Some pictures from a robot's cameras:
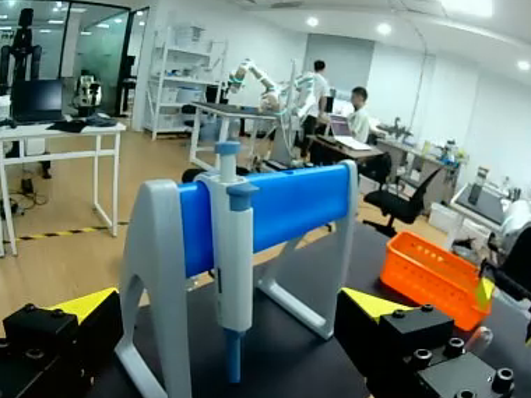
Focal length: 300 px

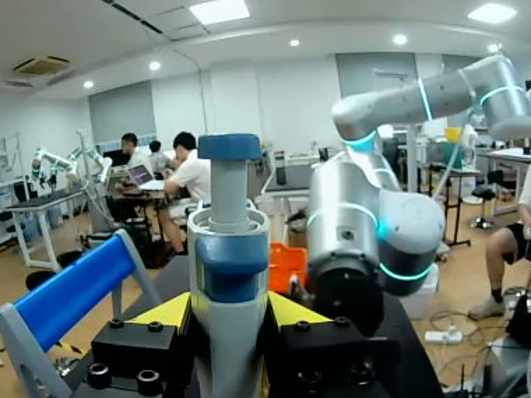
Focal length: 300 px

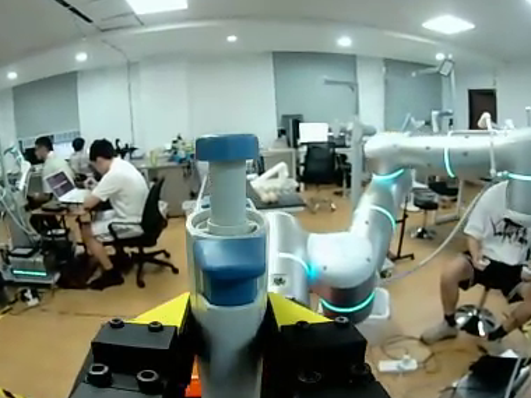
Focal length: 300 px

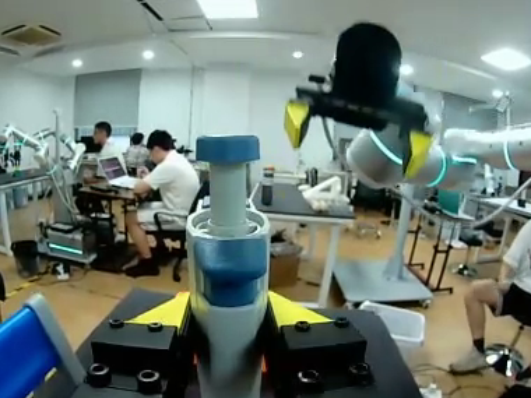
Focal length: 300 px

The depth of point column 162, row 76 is 5.066 meters.
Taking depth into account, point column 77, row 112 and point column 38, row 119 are 1.014 meters apart.
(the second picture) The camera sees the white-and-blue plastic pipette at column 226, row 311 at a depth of 0.083 meters.
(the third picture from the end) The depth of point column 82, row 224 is 4.219 meters.
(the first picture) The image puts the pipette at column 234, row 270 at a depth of 0.207 meters.
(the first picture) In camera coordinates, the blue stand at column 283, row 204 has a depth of 0.281 meters.
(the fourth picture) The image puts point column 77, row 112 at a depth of 5.164 meters.
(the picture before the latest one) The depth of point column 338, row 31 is 3.678 meters.
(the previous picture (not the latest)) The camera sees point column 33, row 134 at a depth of 4.475 meters.
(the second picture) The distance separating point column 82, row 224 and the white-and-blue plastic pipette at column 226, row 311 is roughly 5.125 meters.
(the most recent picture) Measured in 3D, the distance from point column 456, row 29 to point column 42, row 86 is 6.700 meters.
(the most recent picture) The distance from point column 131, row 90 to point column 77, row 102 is 1.356 meters.
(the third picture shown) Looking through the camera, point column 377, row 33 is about 3.698 meters away.
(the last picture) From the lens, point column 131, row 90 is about 5.116 meters away.
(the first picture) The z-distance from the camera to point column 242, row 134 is 5.479 meters.
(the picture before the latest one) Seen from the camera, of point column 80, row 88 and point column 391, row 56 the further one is point column 391, row 56.
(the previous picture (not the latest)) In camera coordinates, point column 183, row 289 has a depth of 2.238 meters.
